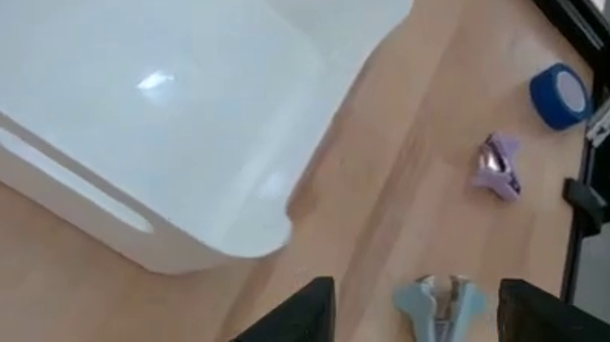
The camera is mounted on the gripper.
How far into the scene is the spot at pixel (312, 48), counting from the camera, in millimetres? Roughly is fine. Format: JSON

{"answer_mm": 326}

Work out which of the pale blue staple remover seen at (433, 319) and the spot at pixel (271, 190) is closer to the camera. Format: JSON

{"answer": "spot at pixel (271, 190)"}

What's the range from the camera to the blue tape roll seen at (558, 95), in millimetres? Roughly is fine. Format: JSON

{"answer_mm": 439}

